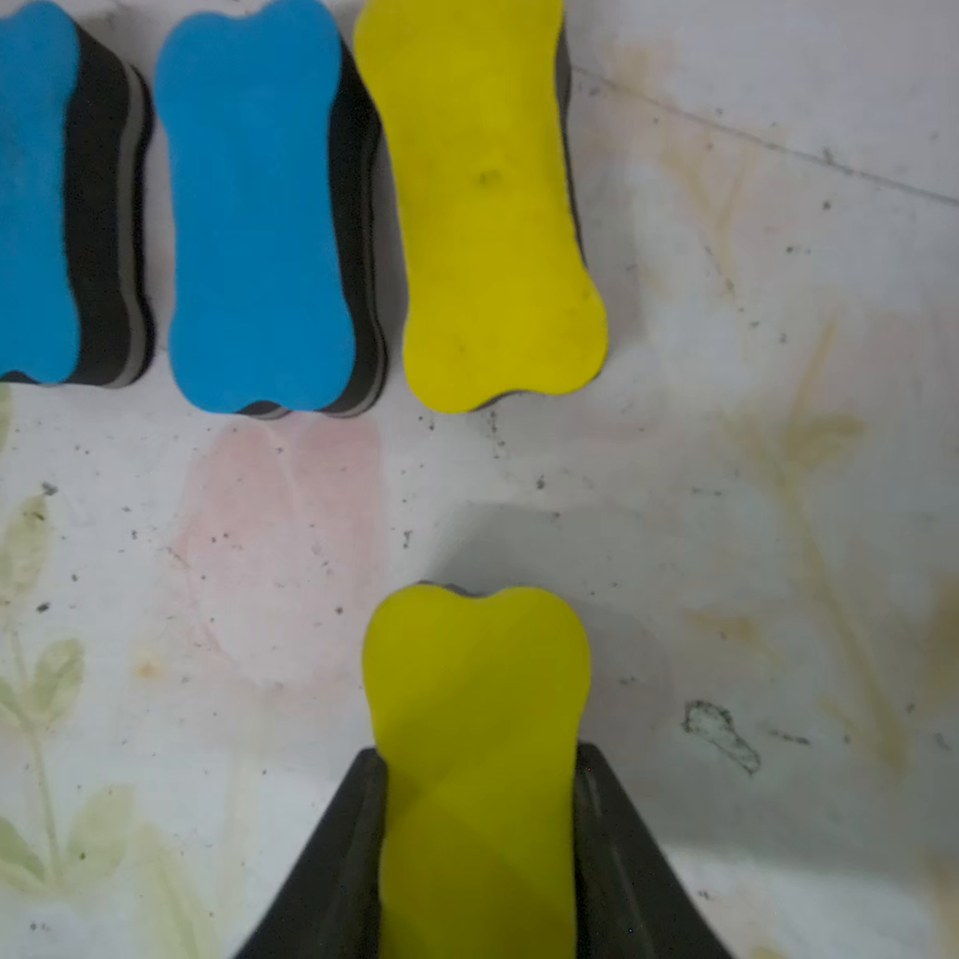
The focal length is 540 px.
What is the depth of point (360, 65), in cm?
9.5
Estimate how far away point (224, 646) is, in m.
0.130
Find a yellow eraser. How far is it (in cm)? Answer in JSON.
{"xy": [455, 61], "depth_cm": 9.2}
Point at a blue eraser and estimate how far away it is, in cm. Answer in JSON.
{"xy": [264, 105], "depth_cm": 10.0}
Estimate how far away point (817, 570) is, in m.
0.106
